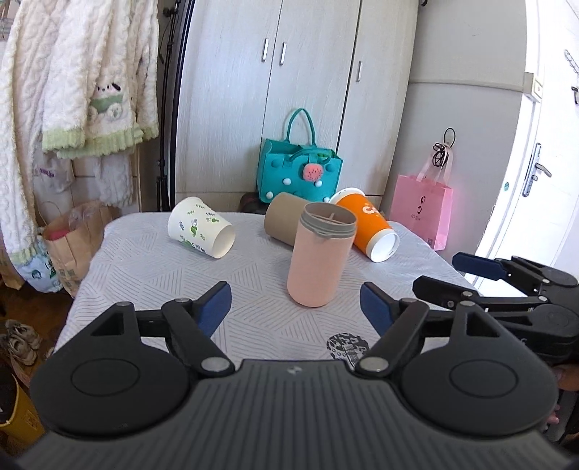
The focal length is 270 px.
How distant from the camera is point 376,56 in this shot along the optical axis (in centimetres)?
102.8

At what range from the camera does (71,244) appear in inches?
28.16

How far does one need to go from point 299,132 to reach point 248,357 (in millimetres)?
986

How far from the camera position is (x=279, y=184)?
0.960 metres

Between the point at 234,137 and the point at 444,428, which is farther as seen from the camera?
the point at 234,137

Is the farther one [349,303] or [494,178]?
[494,178]

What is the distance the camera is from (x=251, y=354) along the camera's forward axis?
234mm

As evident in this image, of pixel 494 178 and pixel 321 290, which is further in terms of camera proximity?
pixel 494 178

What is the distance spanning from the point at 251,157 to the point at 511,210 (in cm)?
106.1

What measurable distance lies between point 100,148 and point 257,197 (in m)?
0.601

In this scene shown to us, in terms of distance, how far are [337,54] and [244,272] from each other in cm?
102.8

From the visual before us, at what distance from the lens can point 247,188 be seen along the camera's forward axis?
1124 millimetres

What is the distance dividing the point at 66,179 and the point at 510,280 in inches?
55.96

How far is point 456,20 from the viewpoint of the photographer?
77.4 cm

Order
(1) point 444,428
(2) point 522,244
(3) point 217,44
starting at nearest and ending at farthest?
(1) point 444,428, (3) point 217,44, (2) point 522,244

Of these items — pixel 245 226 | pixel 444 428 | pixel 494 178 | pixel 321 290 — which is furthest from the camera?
pixel 494 178

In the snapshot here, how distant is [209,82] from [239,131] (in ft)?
0.770

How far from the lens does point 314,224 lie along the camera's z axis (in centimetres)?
26.5

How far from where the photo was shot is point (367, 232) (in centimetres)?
42.3

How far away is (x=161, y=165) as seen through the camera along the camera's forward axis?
1.091 meters

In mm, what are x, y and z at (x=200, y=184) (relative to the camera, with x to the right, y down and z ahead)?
(-374, -151, 1048)

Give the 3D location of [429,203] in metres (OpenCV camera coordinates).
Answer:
(0.554, -0.075, 0.990)

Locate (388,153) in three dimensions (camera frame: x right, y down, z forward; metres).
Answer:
(0.495, -0.350, 1.296)
